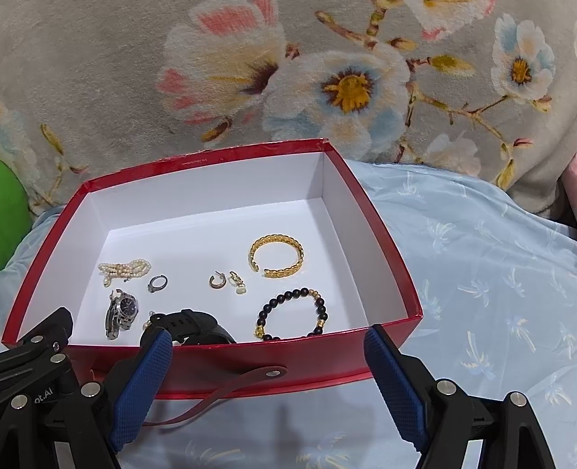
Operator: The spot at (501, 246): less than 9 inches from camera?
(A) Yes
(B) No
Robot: B
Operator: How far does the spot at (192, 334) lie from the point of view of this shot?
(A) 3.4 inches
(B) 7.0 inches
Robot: B
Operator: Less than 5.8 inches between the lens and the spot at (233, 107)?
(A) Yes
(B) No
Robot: B
